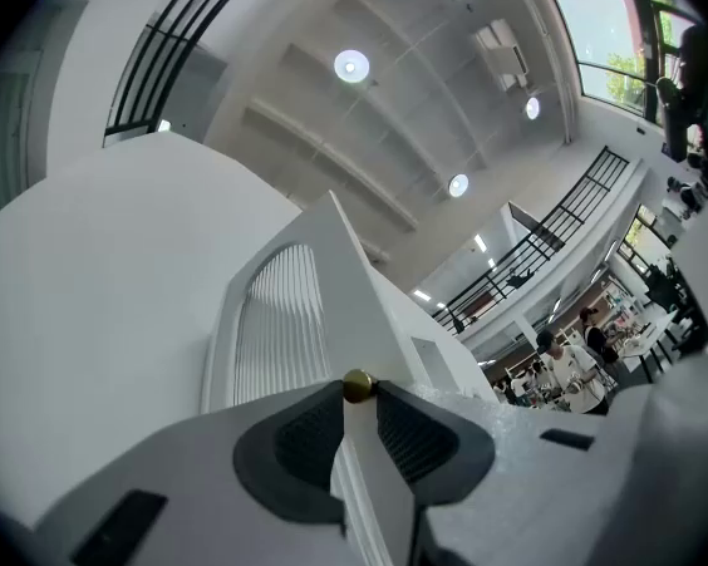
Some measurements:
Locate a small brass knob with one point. (355,385)
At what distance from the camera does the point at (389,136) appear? 3.76 m
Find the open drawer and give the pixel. I can't tell, because I don't see any open drawer.
